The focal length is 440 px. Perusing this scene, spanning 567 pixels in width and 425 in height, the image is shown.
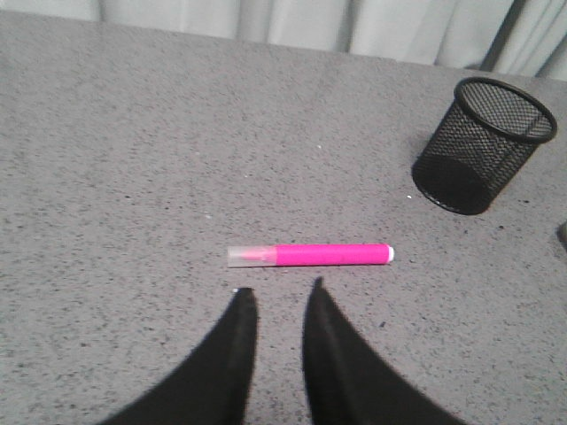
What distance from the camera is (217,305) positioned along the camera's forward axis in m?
0.29

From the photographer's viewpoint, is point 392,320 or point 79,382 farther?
point 392,320

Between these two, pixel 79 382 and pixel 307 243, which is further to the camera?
pixel 307 243

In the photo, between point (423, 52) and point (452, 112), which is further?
point (423, 52)

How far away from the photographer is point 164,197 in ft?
1.14

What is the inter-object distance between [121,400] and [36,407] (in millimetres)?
42

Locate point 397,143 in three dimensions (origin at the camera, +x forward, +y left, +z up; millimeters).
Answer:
(469, -121, 55)

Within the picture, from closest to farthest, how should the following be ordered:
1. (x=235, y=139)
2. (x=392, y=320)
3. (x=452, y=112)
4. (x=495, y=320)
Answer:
(x=392, y=320), (x=495, y=320), (x=452, y=112), (x=235, y=139)

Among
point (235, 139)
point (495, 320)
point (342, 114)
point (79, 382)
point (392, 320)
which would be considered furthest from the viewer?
point (342, 114)

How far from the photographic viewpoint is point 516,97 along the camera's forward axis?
39.6 cm

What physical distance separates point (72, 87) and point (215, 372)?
0.41 meters

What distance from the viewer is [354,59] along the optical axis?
0.58m

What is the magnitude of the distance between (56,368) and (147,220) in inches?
4.58

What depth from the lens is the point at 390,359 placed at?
11.59 inches

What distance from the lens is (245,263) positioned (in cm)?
31.6

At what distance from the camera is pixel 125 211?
32.9 cm

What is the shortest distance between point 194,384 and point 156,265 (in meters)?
0.25

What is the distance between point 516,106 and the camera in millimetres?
396

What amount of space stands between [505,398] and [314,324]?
0.27m

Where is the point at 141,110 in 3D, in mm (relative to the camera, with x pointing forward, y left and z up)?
(414, 135, 80)

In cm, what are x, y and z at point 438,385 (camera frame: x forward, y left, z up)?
(28.9, -10.1, -12.5)

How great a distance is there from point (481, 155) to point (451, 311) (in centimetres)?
13.1

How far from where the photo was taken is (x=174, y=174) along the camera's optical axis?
14.40 inches
